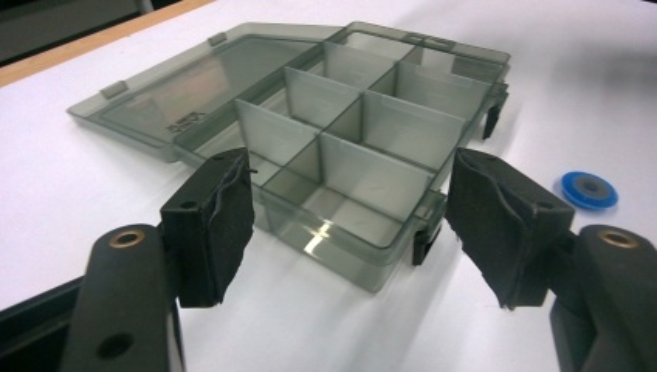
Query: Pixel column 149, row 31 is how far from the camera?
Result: 388 mm
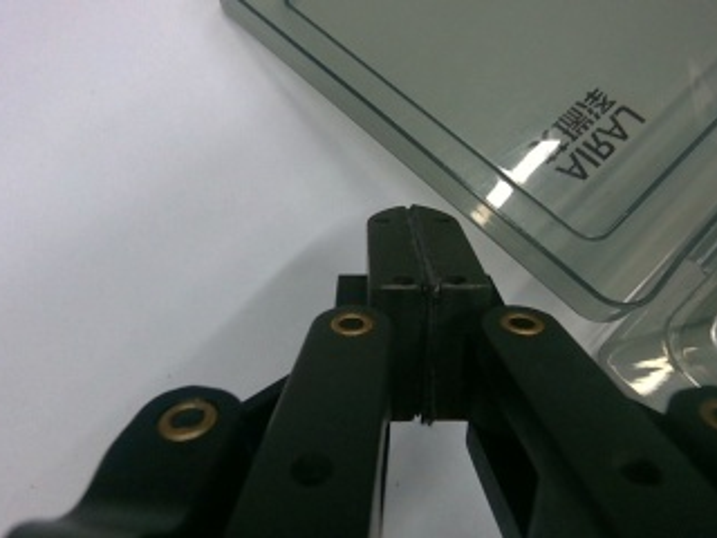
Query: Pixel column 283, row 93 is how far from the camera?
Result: 133 mm
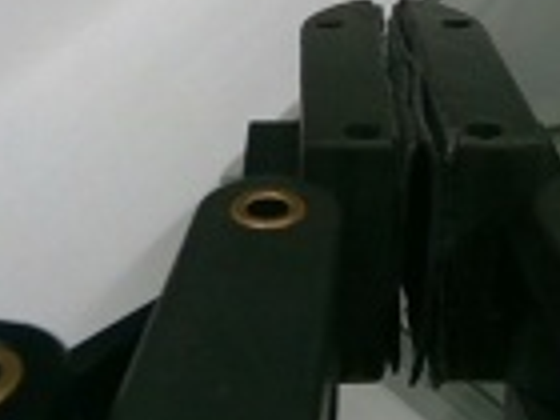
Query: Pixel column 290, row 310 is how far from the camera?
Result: 67 mm
